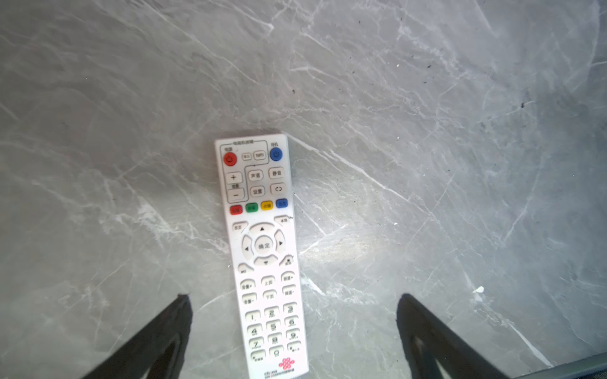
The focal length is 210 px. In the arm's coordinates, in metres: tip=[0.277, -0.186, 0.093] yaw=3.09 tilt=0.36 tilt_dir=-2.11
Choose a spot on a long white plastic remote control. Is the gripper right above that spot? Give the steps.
Long white plastic remote control: at (254, 165)
Going straight down, the gripper lands at: (278, 246)
Error right in the picture ~ -0.016 m
Error up in the picture ~ 0.056 m
Picture right, in the arm's axes = (cos(yaw), sin(yaw)) = (cos(3.09), sin(3.09)) = (-0.999, 0.052)
Picture up, in the arm's axes = (-sin(yaw), cos(yaw)) = (-0.052, -0.999)
Move = error right * picture right + error up * picture up = -0.016 * (-0.999, 0.052) + 0.056 * (-0.052, -0.999) = (0.013, -0.057) m
New position = tip + move = (0.277, -0.186) + (0.013, -0.057) = (0.290, -0.243) m
Length of the move = sqrt(0.013**2 + (-0.057)**2) = 0.058 m
Lined up (within 0.02 m)? 0.058 >= 0.02, so no
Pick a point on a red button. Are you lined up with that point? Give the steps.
Red button: at (230, 157)
Going straight down, the gripper lands at: (278, 246)
Error right in the picture ~ -0.030 m
Error up in the picture ~ 0.062 m
Picture right, in the arm's axes = (cos(yaw), sin(yaw)) = (cos(3.09), sin(3.09)) = (-0.999, 0.052)
Picture up, in the arm's axes = (-sin(yaw), cos(yaw)) = (-0.052, -0.999)
Move = error right * picture right + error up * picture up = -0.030 * (-0.999, 0.052) + 0.062 * (-0.052, -0.999) = (0.027, -0.063) m
New position = tip + move = (0.277, -0.186) + (0.027, -0.063) = (0.304, -0.249) m
Length of the move = sqrt(0.027**2 + (-0.063)**2) = 0.069 m
Lined up (within 0.02 m)? 0.069 >= 0.02, so no
